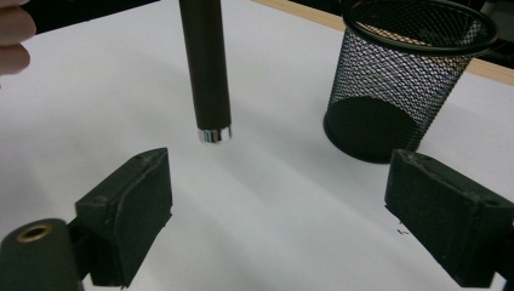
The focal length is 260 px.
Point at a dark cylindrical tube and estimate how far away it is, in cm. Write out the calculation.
Position in the image: (211, 127)
Edges: (189, 72), (225, 68)
Apparent size = √((225 − 189)² + (72 − 68)²) = 36 px
Physical size ≈ 1.7 cm
Distance = focal length × physical size ÷ apparent size = 260 × 1.7 ÷ 36 = 12.3 cm
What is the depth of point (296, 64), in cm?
31.7
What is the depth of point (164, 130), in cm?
24.0
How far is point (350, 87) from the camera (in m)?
0.191
